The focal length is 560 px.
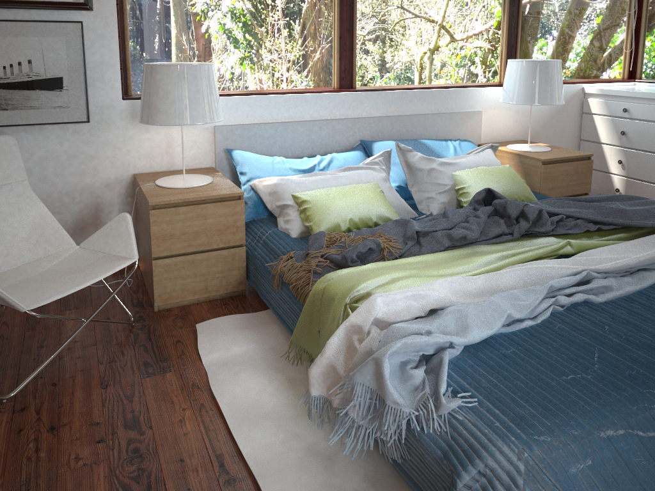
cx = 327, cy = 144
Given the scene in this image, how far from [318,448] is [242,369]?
49 centimetres

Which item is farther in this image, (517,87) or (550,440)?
(517,87)

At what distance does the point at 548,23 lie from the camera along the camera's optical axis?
4230 millimetres

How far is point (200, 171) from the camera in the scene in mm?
3034

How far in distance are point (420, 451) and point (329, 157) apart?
1938mm

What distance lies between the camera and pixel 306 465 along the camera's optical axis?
5.10 ft

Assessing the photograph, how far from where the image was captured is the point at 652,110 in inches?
149

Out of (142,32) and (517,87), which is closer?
(142,32)

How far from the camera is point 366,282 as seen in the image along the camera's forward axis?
6.17ft

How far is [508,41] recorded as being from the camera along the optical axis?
409 centimetres

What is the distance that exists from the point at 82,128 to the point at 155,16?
28.3 inches

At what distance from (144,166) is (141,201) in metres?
0.37

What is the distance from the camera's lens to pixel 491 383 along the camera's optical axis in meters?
1.47

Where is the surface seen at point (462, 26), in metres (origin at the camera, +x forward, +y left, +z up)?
(3.90, -0.94, 0.82)

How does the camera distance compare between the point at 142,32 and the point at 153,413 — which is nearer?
the point at 153,413

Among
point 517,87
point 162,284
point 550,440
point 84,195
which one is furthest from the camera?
point 517,87

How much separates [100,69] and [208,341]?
4.86 ft

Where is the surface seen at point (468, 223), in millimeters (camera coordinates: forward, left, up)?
(2399, -606, -340)

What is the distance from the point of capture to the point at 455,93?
12.5 ft

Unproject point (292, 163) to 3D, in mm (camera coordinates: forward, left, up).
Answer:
(3060, 191, -108)

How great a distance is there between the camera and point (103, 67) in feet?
9.33

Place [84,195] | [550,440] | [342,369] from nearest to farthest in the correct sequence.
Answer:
[550,440], [342,369], [84,195]

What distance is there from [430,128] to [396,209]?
1.00 m
